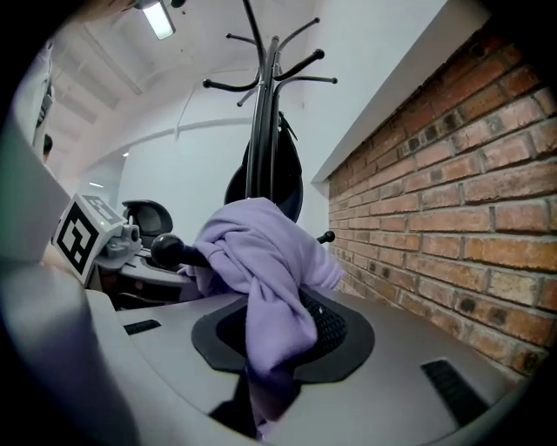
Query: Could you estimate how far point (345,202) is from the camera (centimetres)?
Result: 70.1 cm
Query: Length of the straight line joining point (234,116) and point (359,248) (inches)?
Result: 60.9 in
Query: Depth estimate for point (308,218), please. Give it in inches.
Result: 38.4 in
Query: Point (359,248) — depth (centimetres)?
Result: 54.7 cm
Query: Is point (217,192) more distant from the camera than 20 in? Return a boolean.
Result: true
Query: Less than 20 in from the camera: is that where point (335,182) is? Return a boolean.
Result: false
